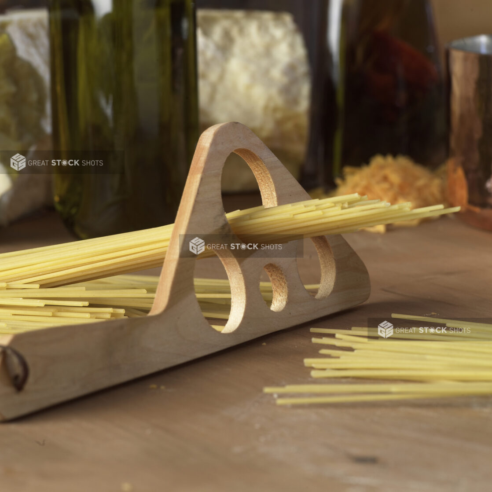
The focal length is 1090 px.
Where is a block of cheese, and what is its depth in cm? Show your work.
Position in the image: (254, 82)
Edges: (238, 10), (295, 175)
Size in pixels = √((295 − 238)² + (175 − 10)²) = 175 px
True size ≈ 12.5 cm
Distance from the camera = focal length × true size ÷ size in pixels = 1090 × 12.5 ÷ 175 = 77.9 cm
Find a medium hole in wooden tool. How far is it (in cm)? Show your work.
Position in the image: (221, 291)
Edges: (216, 253), (226, 332)
Size in pixels = √((226 − 216)² + (332 − 253)²) = 80 px
True size ≈ 3.9 cm
Distance from the camera = focal length × true size ÷ size in pixels = 1090 × 3.9 ÷ 80 = 53.1 cm
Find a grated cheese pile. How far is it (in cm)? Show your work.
Position in the image: (394, 184)
Edges: (336, 179), (445, 189)
Size in pixels = √((445 − 336)² + (189 − 179)²) = 109 px
True size ≈ 7.5 cm
Distance from the camera = focal length × true size ÷ size in pixels = 1090 × 7.5 ÷ 109 = 75.0 cm
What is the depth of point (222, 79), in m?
0.773
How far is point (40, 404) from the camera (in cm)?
45.0
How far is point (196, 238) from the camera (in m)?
0.484
